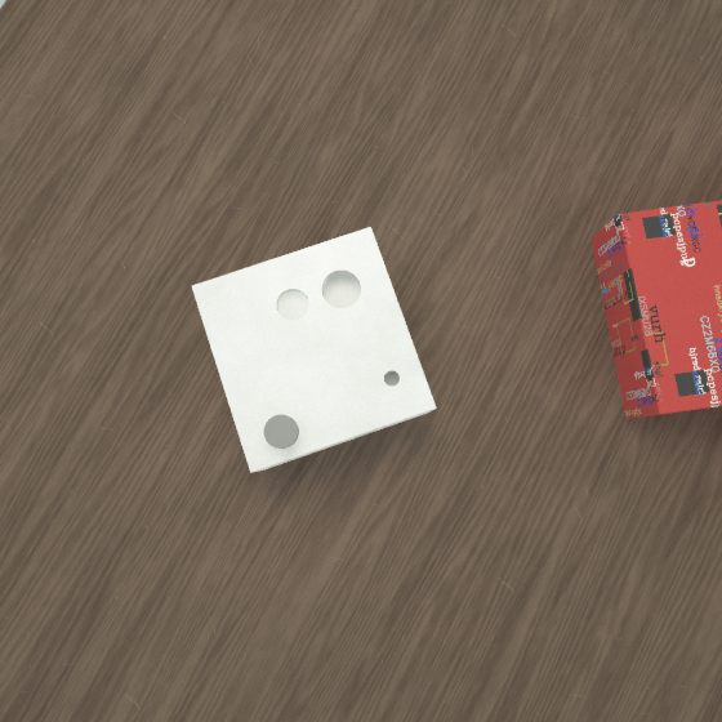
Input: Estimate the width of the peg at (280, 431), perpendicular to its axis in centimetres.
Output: 1.8 centimeters
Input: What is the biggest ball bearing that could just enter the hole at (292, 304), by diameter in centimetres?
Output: 1.8 centimeters
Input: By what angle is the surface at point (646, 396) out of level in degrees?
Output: 90 deg
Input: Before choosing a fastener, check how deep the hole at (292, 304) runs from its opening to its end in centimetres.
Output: 0.5 centimeters
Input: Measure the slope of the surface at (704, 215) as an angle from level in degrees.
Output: 0 deg
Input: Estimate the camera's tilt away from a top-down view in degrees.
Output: 8 deg
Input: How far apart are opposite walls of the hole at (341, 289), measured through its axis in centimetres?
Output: 2.2 centimeters
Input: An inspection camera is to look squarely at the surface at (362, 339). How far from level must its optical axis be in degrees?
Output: 90 deg
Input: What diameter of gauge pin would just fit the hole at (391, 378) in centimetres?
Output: 0.9 centimeters
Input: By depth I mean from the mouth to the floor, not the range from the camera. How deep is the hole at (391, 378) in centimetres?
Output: 1.0 centimeters
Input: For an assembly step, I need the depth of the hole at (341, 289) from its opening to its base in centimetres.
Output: 1.1 centimeters
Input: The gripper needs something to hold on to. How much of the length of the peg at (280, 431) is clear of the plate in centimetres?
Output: 0.8 centimeters
